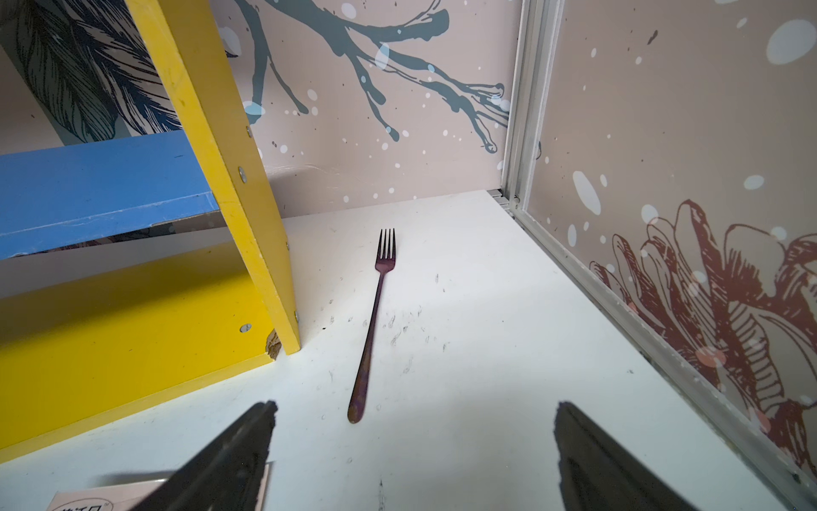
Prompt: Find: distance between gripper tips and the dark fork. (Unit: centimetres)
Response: 27.9 centimeters

